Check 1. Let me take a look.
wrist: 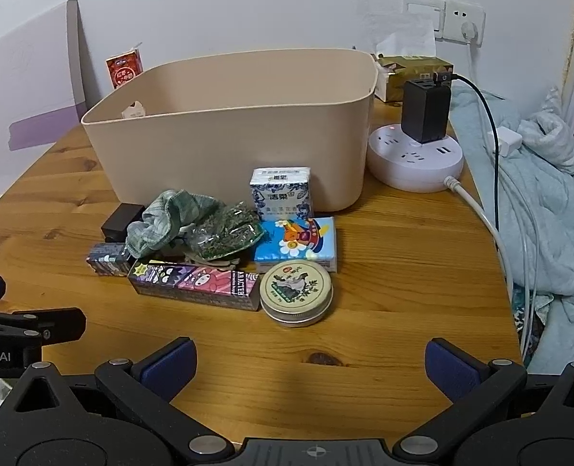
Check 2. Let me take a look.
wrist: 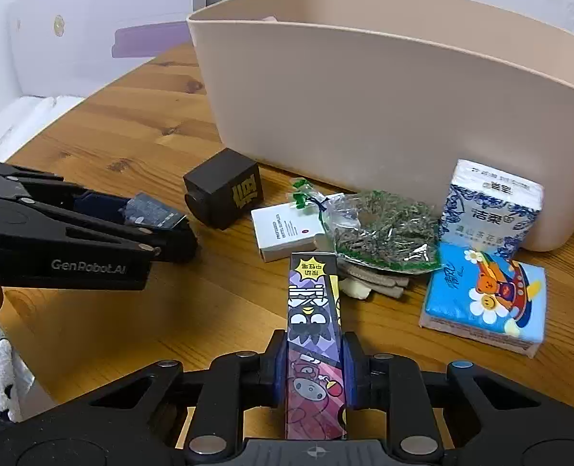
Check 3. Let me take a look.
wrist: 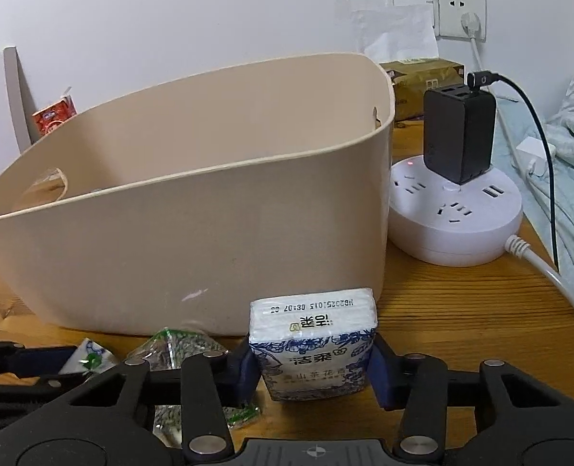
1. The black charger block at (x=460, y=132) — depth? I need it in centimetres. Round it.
22
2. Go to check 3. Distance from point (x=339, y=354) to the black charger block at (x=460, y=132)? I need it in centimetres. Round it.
19
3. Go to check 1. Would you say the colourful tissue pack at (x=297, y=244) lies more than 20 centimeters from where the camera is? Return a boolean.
true
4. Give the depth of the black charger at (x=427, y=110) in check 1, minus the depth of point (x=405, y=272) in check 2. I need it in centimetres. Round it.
18
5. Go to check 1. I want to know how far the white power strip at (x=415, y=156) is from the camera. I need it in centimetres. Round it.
37
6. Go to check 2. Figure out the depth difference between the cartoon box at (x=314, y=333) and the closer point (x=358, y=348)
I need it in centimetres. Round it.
2
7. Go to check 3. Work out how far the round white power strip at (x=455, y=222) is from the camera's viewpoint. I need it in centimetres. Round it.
22
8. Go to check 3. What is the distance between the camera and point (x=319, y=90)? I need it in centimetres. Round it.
29
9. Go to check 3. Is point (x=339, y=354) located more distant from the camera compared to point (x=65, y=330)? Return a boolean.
false
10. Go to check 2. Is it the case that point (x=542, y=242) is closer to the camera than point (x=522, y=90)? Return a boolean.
false
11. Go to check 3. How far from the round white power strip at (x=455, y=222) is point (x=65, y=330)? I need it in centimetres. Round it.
31
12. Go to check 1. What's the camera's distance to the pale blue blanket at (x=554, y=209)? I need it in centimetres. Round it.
48
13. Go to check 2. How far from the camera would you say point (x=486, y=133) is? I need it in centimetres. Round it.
15
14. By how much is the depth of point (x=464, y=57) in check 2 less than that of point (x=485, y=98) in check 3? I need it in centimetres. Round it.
9
